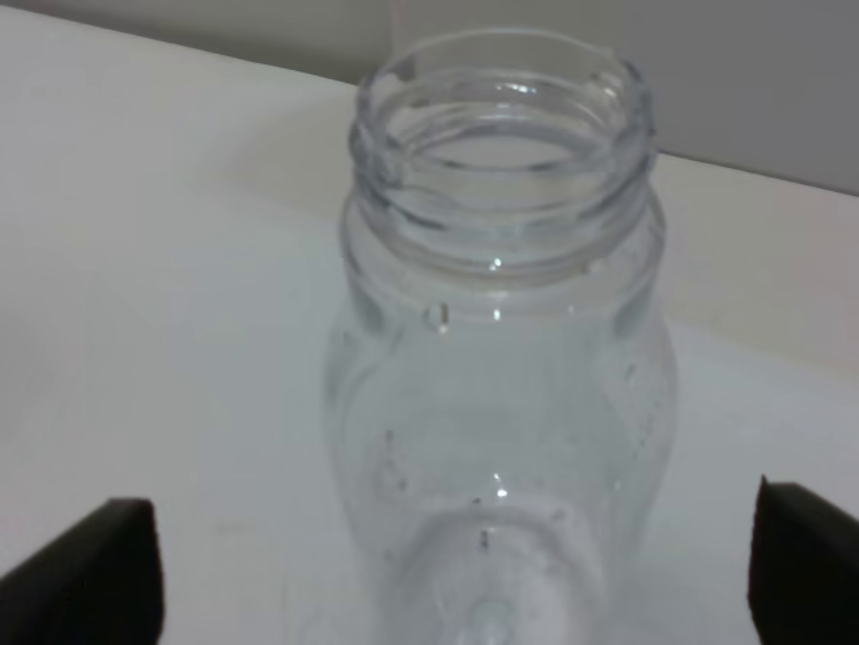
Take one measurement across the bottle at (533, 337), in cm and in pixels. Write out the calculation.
True size ≈ 12.4 cm
Edge pixels: (332, 337), (666, 337)
Size in pixels = 666 - 332 = 334 px
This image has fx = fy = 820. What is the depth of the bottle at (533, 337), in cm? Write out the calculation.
Depth = focal length · true size / size in pixels = 820 · 12.4 / 334 = 30.4 cm
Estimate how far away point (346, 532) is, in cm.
25.0
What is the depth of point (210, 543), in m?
0.248
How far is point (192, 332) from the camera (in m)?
0.310
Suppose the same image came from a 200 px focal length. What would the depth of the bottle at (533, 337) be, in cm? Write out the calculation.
Depth = focal length · true size / size in pixels = 200 · 12.4 / 334 = 7.4 cm
